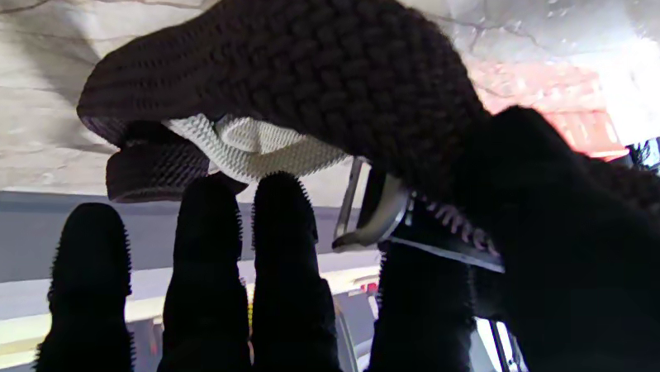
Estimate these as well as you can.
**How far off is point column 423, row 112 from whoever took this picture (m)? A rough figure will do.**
The depth is 0.08 m.

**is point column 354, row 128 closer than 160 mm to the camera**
yes

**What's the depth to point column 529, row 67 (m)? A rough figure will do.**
Close to 0.37 m.

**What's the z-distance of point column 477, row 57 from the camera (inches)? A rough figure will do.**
About 13 in.

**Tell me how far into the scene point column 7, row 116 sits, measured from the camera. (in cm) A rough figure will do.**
Maybe 26 cm.

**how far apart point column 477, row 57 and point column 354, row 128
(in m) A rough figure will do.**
Somewhere around 0.27 m.

